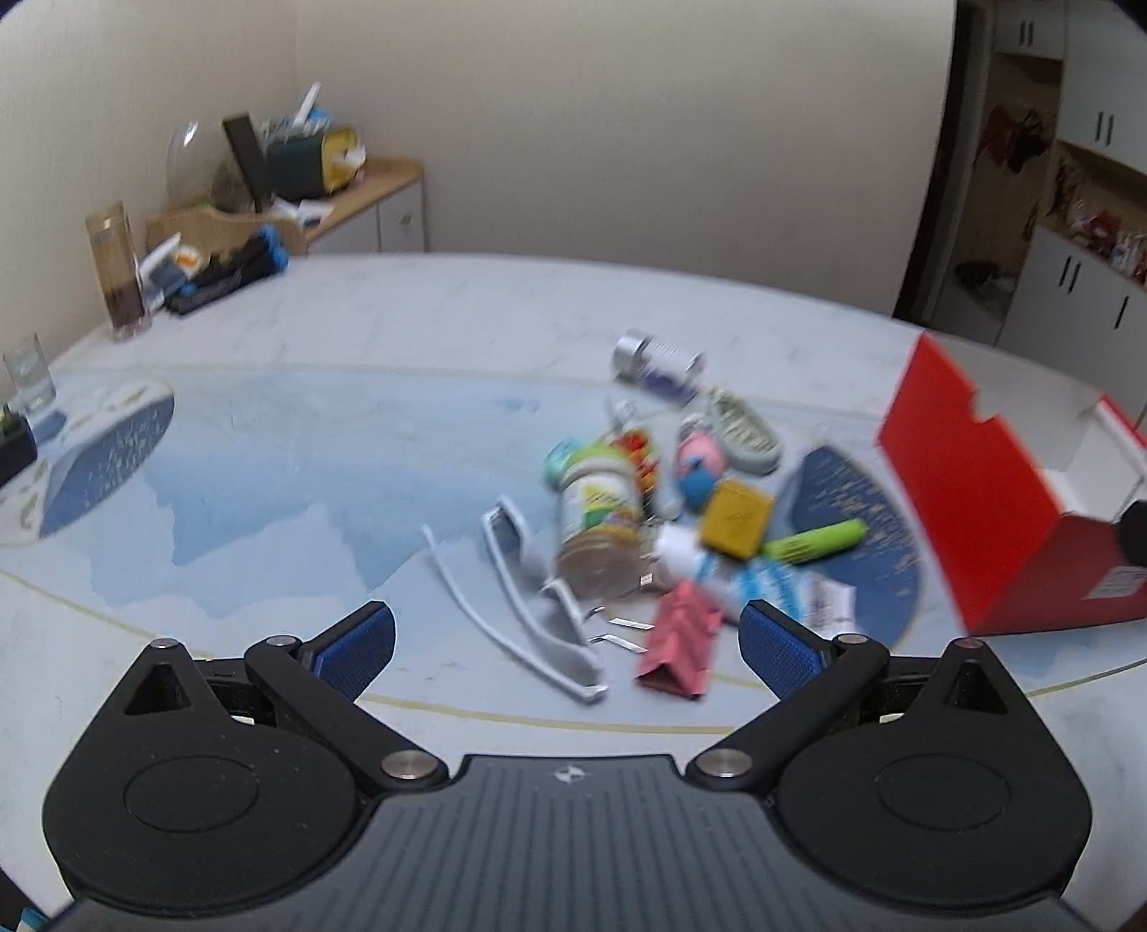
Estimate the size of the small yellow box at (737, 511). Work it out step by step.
True size ≈ 3.5 cm
Opposite edges: (723, 552), (747, 485)
Size in pixels = √((747 - 723)² + (552 - 485)²) = 71 px
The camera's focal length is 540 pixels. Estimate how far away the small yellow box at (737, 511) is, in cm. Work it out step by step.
Distance from the camera = focal length × true size / size in pixels = 540 × 3.5 / 71 = 26.6 cm
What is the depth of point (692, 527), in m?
0.322
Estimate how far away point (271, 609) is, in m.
0.254
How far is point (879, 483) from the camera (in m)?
0.368
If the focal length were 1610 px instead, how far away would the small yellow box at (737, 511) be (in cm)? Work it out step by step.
Distance from the camera = focal length × true size / size in pixels = 1610 × 3.5 / 71 = 79.4 cm
